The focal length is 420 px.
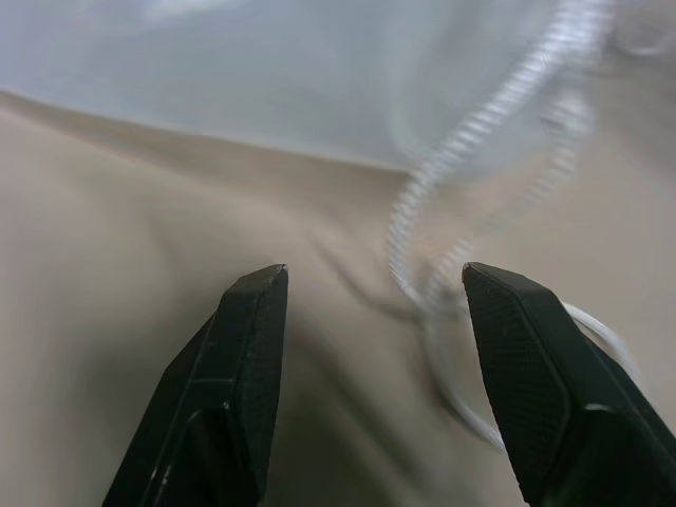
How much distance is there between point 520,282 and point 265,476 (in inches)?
2.32

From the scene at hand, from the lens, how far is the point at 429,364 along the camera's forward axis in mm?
102

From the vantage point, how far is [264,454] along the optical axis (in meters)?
0.070

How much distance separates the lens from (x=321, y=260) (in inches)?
4.42

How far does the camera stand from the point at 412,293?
0.111 meters

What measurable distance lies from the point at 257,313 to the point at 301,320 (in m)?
0.029

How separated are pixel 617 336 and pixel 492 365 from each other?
5.1cm

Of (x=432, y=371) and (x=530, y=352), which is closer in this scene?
(x=530, y=352)

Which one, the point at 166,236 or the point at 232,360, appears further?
the point at 166,236

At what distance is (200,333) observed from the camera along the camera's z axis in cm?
7.1

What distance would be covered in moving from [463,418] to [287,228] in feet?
0.216

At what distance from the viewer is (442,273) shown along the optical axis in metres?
0.116

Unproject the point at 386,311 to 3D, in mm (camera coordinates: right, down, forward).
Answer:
(12, 15, 108)

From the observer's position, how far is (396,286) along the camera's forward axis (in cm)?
11.1

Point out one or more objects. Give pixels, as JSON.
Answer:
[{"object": "white cord", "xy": [465, 168]}]

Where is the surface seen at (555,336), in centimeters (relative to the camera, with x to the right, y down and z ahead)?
(3.5, 1.3, 6.7)

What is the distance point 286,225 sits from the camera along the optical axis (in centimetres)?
11.7
